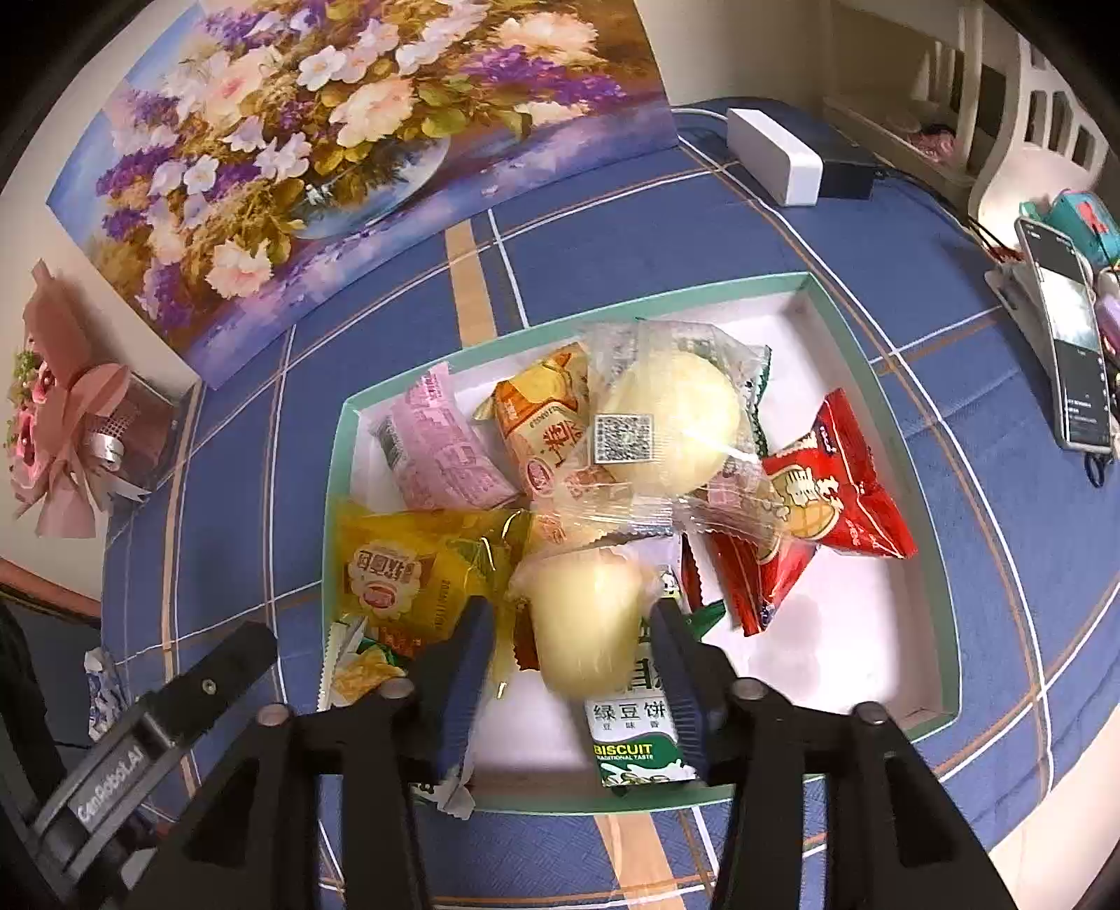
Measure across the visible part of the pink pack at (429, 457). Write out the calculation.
Real size ≈ 4.8 cm
Opposite edges: (393, 477), (475, 432)
Size in pixels = √((475 - 393)² + (477 - 432)²) = 94 px
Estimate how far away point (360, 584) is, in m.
0.166
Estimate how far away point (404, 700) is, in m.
0.073
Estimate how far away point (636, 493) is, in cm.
13.3
